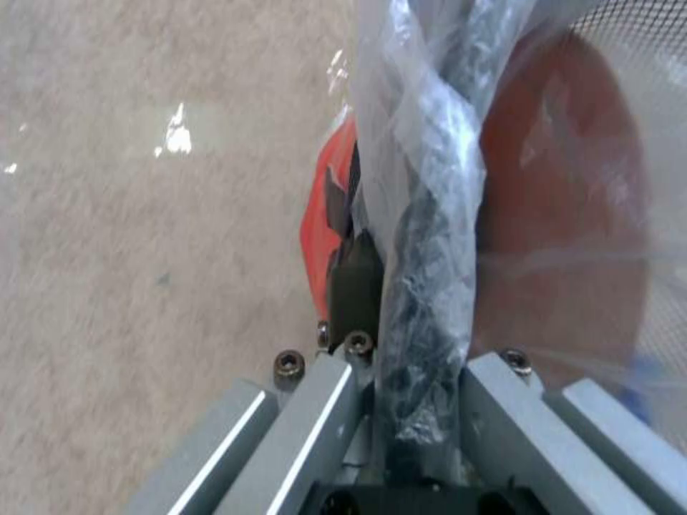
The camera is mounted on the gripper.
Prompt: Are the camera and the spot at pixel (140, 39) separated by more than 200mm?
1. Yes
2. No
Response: 1

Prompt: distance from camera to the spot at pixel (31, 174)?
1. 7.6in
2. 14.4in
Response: 2

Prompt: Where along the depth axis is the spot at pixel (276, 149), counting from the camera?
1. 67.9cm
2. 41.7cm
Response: 2

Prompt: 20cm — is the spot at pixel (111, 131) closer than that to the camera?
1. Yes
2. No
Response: 2

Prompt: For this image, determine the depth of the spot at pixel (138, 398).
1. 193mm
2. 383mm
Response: 2

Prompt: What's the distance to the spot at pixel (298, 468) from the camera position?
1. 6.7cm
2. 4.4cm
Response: 1

